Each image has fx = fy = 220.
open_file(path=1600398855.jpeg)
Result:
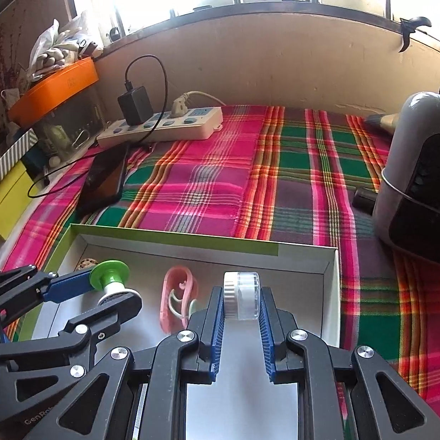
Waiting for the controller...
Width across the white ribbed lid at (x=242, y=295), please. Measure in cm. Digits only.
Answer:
1.8
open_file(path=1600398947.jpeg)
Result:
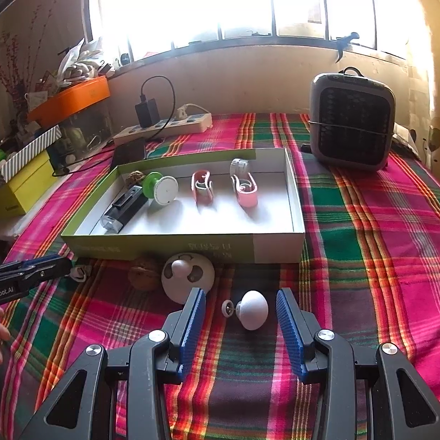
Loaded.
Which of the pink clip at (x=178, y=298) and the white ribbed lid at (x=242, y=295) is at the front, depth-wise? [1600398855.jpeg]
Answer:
white ribbed lid
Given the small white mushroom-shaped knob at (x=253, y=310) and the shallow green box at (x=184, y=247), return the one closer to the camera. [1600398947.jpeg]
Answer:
small white mushroom-shaped knob
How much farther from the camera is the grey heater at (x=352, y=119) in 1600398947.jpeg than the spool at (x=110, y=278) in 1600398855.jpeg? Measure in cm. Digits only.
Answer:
8.2
